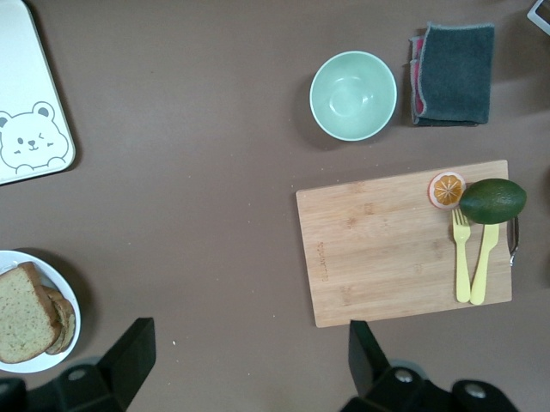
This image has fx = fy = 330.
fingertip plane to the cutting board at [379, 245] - 0.37 meters
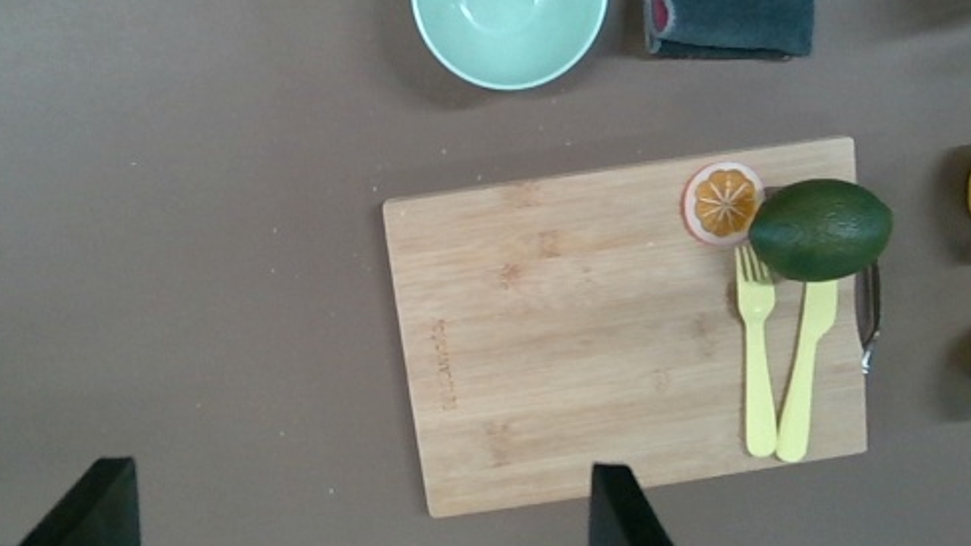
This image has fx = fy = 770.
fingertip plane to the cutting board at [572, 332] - 0.37 meters
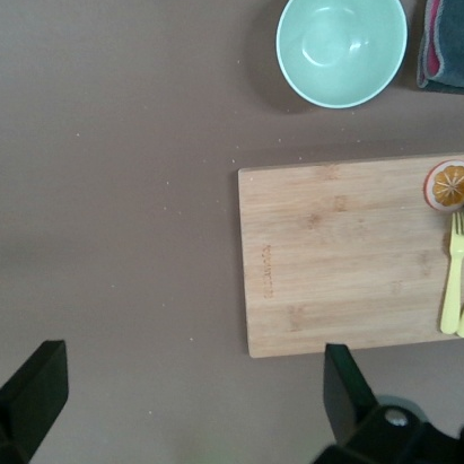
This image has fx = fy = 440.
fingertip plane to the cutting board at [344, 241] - 0.33 meters
